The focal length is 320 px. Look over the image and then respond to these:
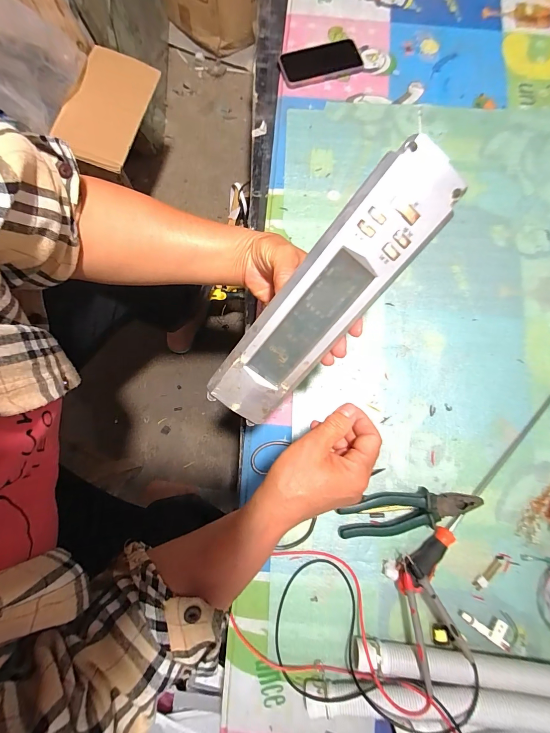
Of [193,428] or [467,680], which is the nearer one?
[467,680]

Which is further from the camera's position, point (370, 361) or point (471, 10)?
point (471, 10)

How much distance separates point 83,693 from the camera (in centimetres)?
21.8

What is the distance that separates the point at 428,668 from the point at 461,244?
0.608 m

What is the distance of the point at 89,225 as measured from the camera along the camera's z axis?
11.97 inches

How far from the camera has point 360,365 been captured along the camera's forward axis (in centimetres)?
50.4

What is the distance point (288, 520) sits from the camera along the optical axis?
10.19 inches

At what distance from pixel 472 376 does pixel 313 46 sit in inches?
27.45

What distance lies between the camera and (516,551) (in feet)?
1.467

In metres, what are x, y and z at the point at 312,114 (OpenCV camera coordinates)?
(0.069, -0.470, 0.601)

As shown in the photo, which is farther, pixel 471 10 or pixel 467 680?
pixel 471 10

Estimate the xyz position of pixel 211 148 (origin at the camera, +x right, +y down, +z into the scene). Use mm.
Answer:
(-184, -631, 933)

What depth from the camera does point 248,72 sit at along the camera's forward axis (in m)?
0.973

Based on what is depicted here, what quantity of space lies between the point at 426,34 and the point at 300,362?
79.2 cm

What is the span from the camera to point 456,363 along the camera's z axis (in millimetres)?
502

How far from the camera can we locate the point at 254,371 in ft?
1.027

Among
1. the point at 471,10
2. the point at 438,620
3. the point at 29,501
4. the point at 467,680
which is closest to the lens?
the point at 29,501

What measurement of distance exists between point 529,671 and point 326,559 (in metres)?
0.270

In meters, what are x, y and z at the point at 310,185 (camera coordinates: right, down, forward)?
(0.062, -0.321, 0.569)

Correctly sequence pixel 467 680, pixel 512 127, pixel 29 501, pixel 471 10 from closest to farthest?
pixel 29 501, pixel 467 680, pixel 512 127, pixel 471 10

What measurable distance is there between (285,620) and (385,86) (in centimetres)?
92.3

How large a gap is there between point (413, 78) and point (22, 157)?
72.7cm

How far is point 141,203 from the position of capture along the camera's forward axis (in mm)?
327
